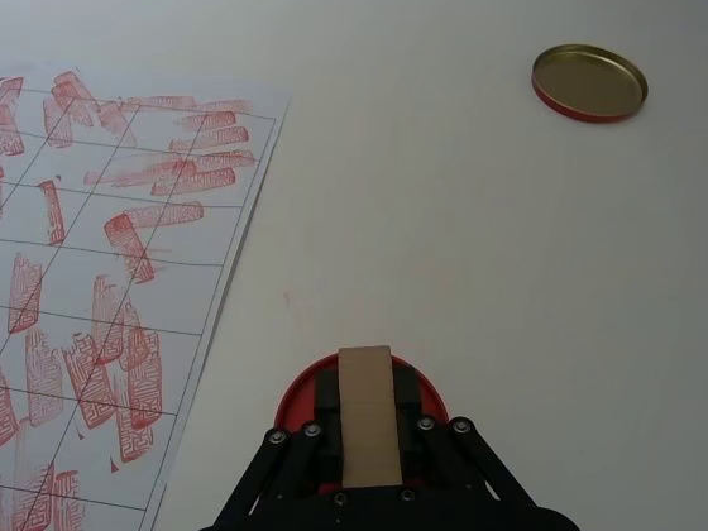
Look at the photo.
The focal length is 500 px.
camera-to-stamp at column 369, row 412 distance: 15.4 centimetres.
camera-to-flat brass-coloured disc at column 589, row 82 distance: 28.6 centimetres.
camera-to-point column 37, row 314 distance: 20.6 centimetres.
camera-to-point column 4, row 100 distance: 27.3 centimetres.
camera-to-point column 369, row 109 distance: 27.5 centimetres.
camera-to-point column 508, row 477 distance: 13.8 centimetres.
